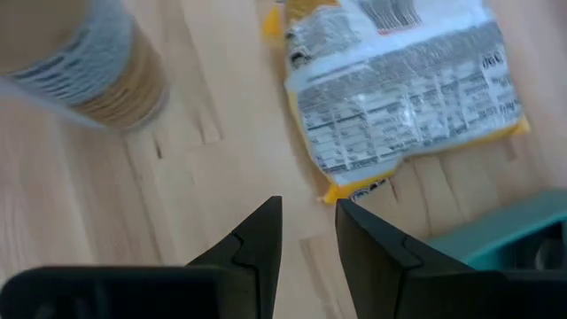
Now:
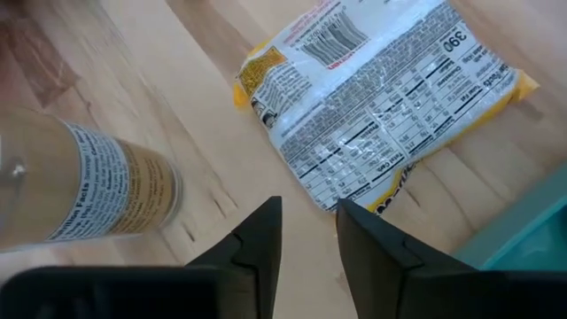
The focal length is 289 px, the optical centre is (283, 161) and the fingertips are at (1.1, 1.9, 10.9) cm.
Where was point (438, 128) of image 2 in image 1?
[453, 130]
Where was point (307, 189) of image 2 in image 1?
[311, 143]
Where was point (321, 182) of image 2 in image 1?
[329, 141]
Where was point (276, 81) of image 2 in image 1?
[324, 22]
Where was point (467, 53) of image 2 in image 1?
[497, 75]
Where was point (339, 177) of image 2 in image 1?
[350, 142]
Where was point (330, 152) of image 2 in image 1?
[351, 114]
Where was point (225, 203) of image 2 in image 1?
[209, 132]
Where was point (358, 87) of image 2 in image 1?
[403, 61]
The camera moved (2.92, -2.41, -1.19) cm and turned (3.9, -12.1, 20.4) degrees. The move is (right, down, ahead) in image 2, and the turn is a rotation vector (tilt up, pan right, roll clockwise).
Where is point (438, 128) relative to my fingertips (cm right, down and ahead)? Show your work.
Match in image 1: (453, 130)
Lens distortion: small
Without the rotation = (453, 130) rotated by (-3.9, 12.1, -20.4) degrees = (521, 69)
Shift in x = 521 − 438 = 83 px
Pixels from centre = 521 − 283 = 238 px
Depth = (focal length × move right − pixels from centre × move ahead) / shift = (289 × 2.92 − 238 × (-1.19)) / 83 = (843.88 − (-283.22)) / 83 = 1127.1 / 83 = 13.6 cm
Right of the camera = (x − centre x) × depth / focal length = (438 − 283) × 13.6 / 289 = 7.3 cm
Down from the camera = (y − centre y) × depth / focal length = (128 − 161) × 13.6 / 289 = -1.6 cm
Offset = (right, down, depth) − fingertips = (7.3, -1.6, 13.6) − (1.1, 1.9, 10.9) = (6.2, -3.5, 2.7) cm
Between the fingers? no
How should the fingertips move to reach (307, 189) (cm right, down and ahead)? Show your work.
Match in image 1: (311, 143)
Lens distortion: small
Without the rotation = (311, 143) rotated by (-3.9, 12.1, -20.4) degrees = (368, 142)
Shift in x = 368 − 307 = 61 px
Pixels from centre = 368 − 283 = 85 px
Depth = (focal length × move right − pixels from centre × move ahead) / shift = (289 × 2.92 − 85 × (-1.19)) / 61 = (843.88 − (-101.15)) / 61 = 945.03 / 61 = 15.5 cm
Right of the camera = (x − centre x) × depth / focal length = (307 − 283) × 15.5 / 289 = 1.3 cm
Down from the camera = (y − centre y) × depth / focal length = (189 − 161) × 15.5 / 289 = 1.5 cm
Offset = (right, down, depth) − fingertips = (1.3, 1.5, 15.5) − (1.1, 1.9, 10.9) = (0.2, -0.4, 4.6) cm
Between the fingers? no
